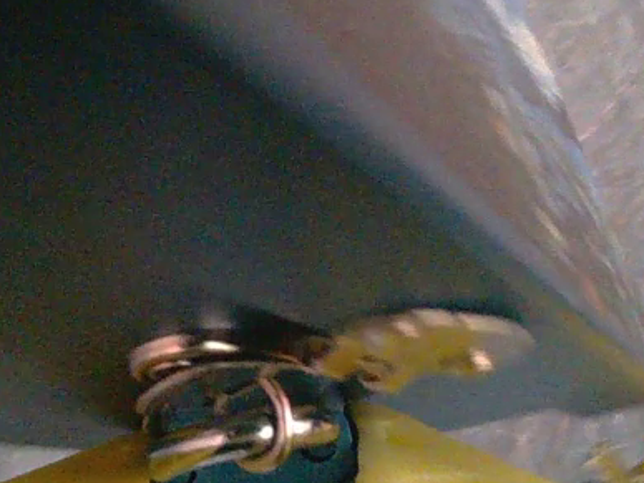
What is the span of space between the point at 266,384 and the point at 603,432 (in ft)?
0.892

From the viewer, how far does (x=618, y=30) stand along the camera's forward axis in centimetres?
33.3

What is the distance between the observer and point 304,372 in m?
0.078

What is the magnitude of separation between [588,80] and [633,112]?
3.8 centimetres

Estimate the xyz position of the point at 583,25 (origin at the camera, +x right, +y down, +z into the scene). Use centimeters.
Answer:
(12.1, -10.1, 31.4)

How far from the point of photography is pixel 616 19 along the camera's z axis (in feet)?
1.092

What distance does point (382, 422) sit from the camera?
89 mm

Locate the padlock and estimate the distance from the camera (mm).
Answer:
(228,442), 70 mm

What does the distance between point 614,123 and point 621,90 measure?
0.061ft

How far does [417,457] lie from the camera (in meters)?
0.080

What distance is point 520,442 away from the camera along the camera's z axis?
0.884 feet

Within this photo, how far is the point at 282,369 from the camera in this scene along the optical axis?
0.249 ft

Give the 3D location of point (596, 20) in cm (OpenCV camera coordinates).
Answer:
(13.0, -10.5, 32.1)

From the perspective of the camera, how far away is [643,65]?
346 millimetres
